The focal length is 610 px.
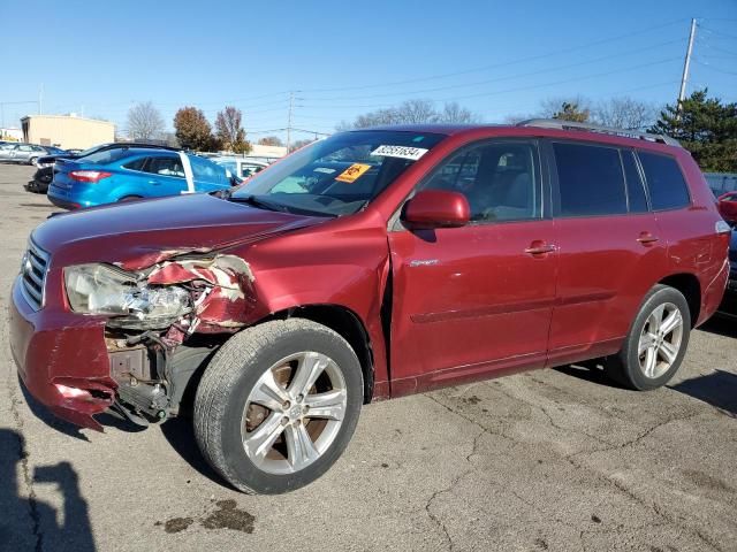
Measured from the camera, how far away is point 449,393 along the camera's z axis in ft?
14.6

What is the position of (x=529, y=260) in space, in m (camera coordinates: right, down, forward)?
(0.96, -0.09, 3.66)

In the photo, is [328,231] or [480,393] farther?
[480,393]

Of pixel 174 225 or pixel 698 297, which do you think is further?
pixel 698 297

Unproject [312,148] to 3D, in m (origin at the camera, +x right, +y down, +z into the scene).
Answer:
(-0.41, -0.93, 4.43)

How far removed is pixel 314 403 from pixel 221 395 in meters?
0.53

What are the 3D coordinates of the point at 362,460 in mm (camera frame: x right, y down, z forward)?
(-35, 1027, 3389)

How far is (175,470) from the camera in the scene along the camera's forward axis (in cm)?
313

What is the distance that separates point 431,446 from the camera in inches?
141

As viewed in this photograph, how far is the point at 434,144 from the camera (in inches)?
141

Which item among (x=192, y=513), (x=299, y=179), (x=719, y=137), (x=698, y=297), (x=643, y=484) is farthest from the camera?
(x=719, y=137)

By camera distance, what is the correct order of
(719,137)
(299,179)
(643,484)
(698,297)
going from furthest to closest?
(719,137) → (698,297) → (299,179) → (643,484)

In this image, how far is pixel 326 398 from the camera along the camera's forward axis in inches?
121

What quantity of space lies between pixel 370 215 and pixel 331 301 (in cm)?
53

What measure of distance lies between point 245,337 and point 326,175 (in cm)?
134

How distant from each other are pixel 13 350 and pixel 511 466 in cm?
269

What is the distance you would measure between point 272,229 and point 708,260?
12.1 ft

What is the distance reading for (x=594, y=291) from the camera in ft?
13.3

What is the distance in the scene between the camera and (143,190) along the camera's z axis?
11.0 m

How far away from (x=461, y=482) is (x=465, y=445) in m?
0.43

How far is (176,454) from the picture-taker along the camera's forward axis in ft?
10.8

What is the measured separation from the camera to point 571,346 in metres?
4.11
